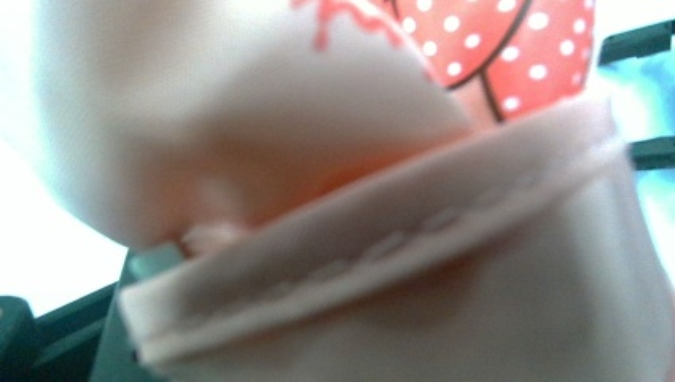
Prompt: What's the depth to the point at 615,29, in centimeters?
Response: Approximately 24.3 centimeters.

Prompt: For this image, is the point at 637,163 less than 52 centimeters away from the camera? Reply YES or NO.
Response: YES.

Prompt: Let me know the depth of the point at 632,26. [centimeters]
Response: Approximately 23.7 centimeters.

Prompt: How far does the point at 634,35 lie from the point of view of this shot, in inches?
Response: Approximately 9.1 inches.

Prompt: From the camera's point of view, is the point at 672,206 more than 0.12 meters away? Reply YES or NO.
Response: YES.

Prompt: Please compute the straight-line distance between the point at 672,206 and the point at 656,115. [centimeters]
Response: Approximately 6.6 centimeters.

